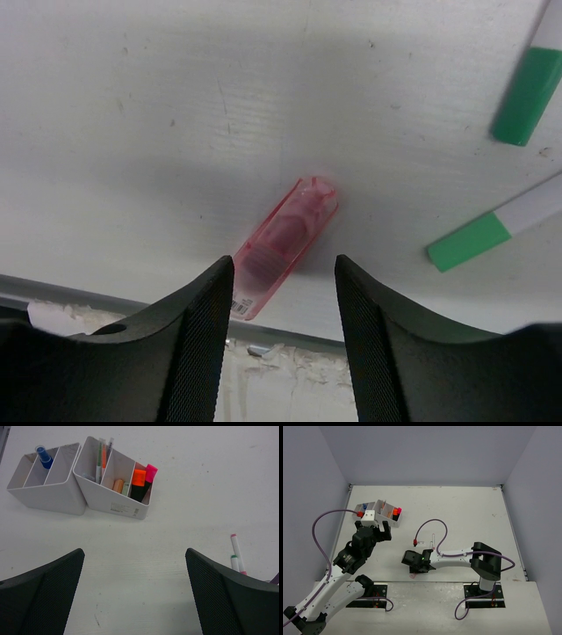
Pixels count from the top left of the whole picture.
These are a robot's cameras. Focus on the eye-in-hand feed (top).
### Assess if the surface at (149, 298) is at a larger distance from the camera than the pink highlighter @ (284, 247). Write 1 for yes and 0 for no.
1

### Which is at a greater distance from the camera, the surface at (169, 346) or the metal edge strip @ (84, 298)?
The metal edge strip @ (84, 298)

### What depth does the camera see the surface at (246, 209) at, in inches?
6.2 in

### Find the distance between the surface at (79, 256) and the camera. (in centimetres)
19.0 cm

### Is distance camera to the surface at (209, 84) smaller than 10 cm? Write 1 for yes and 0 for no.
0

